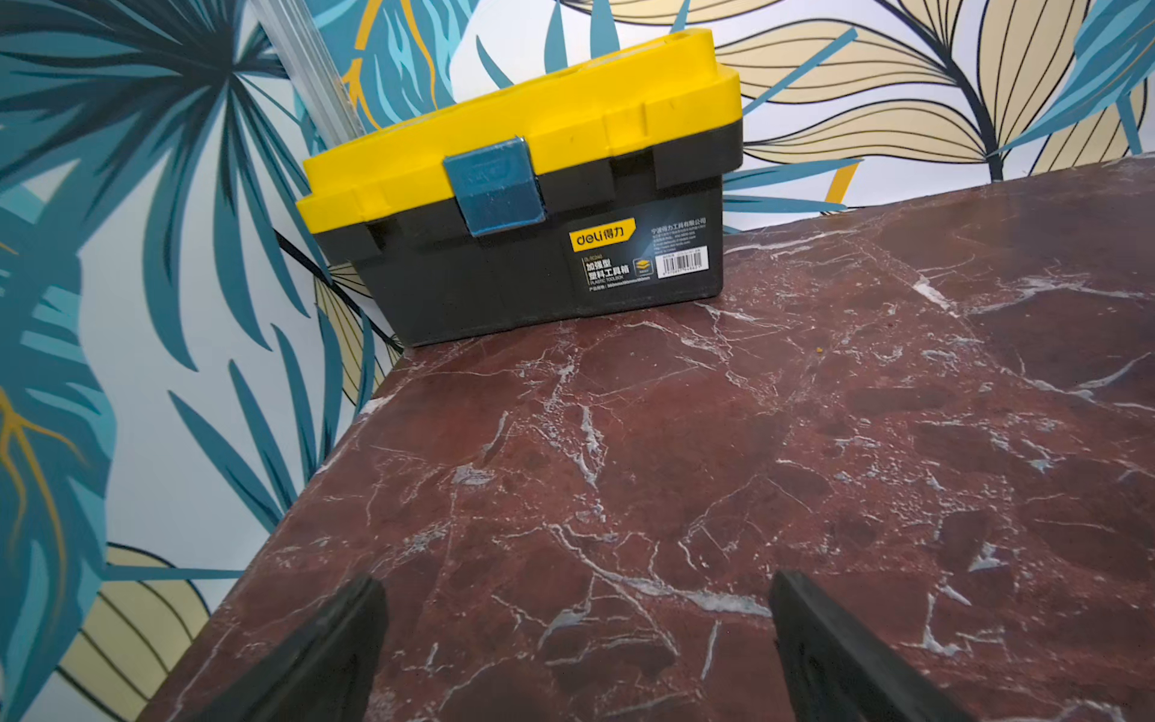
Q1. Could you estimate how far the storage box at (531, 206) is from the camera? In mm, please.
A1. Approximately 310 millimeters.

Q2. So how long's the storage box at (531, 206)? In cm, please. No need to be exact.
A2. Approximately 33 centimeters.

